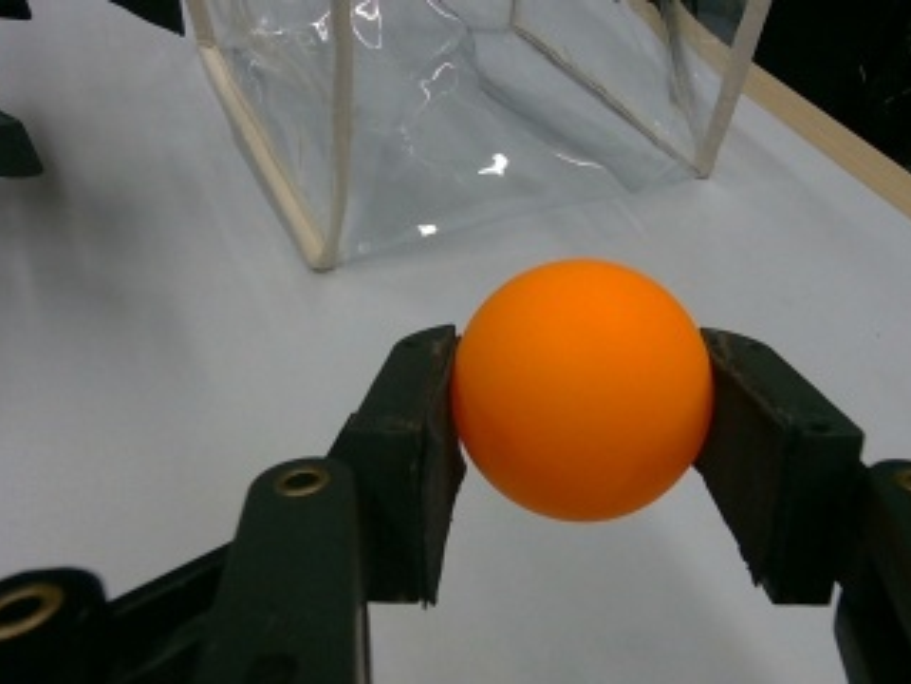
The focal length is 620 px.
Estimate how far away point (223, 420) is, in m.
0.216
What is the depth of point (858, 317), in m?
0.311
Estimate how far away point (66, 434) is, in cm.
20.3
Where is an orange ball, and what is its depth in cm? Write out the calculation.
Location: (582, 391)
Opposite edges: (491, 480), (672, 299)
Span in pixels = √((672 − 491)² + (480 − 299)²) = 256 px
Actual span ≈ 3.5 cm
Depth = focal length × actual span ÷ span in pixels = 620 × 3.5 ÷ 256 = 8.5 cm
